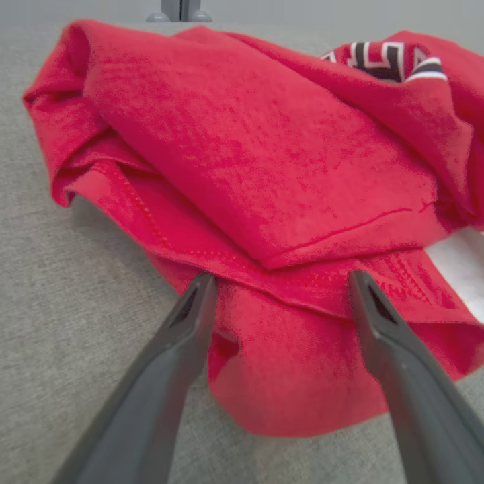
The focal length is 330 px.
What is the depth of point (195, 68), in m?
0.111
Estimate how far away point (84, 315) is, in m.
0.124
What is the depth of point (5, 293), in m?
0.119
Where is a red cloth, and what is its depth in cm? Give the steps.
Location: (282, 169)
Edges: (275, 435), (289, 50)
Size in pixels = √((289 - 275)² + (435 - 50)²) = 385 px
Real size ≈ 14.6 cm
Distance = focal length · real size / size in pixels = 330 · 14.6 / 385 = 12.5 cm
